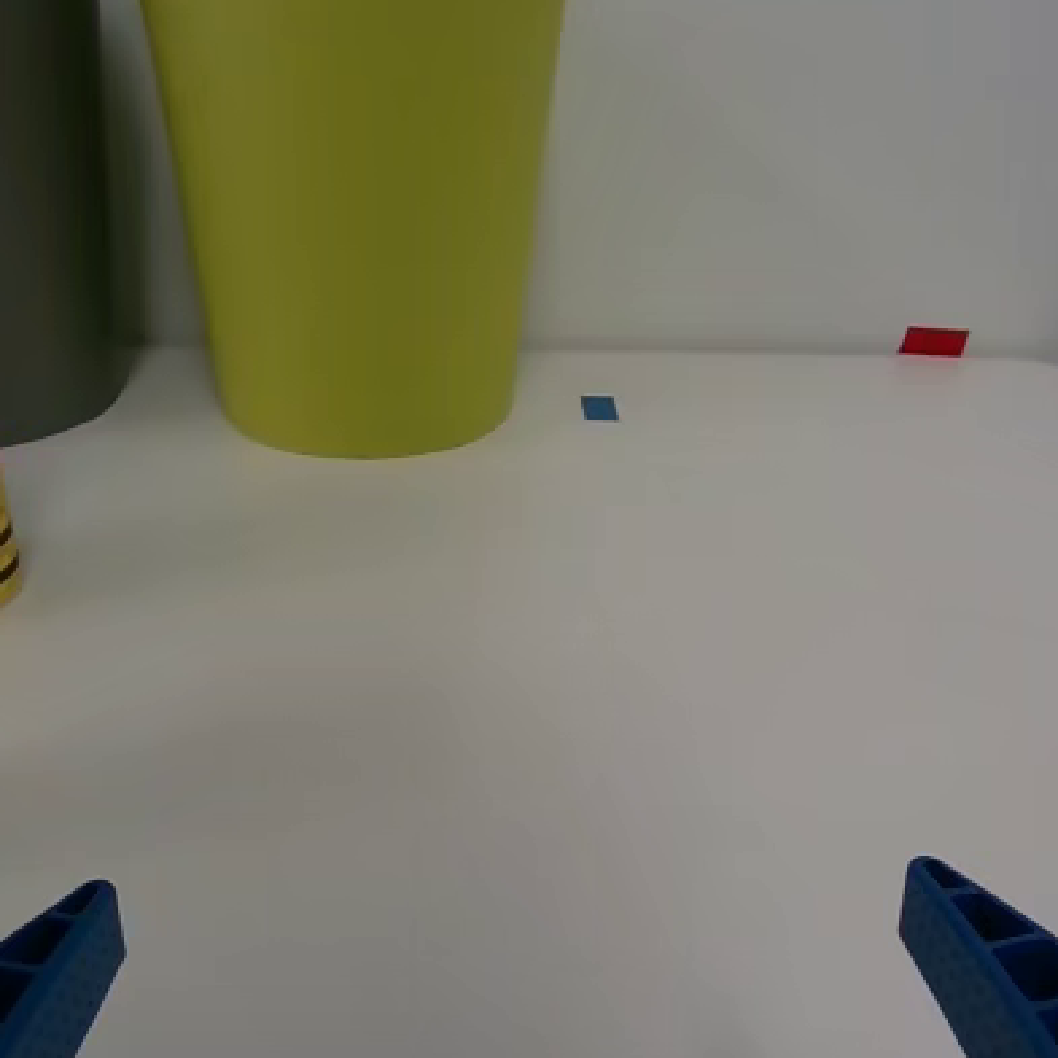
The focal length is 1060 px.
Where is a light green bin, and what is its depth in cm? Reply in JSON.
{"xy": [356, 165], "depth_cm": 44.8}
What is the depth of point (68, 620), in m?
0.390
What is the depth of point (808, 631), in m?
0.406
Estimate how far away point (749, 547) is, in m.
0.464
